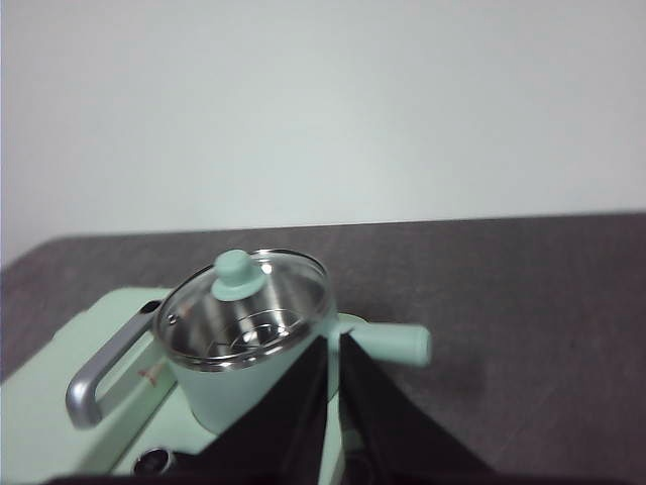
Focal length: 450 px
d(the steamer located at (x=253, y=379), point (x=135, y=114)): 64.2 centimeters
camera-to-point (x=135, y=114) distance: 81.7 centimeters
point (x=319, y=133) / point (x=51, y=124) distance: 53.3 centimeters
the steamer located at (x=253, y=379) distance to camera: 35.0 centimeters
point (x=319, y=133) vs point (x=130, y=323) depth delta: 31.6 centimeters
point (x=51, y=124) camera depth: 87.7 centimeters
